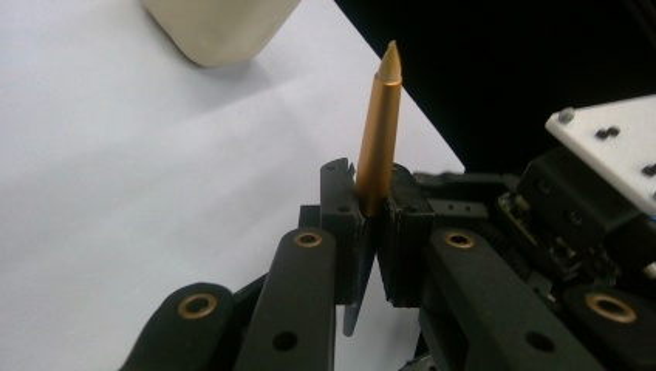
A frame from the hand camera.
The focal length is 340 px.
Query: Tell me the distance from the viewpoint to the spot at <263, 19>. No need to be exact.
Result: 24cm.
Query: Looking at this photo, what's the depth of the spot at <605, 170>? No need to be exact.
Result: 13cm, roughly.
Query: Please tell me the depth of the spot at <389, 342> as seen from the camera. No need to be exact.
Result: 26cm from the camera.
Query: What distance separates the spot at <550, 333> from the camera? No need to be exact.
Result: Its depth is about 5cm.
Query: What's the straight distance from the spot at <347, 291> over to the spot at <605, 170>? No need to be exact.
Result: 12cm
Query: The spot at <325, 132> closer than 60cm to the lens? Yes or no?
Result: yes
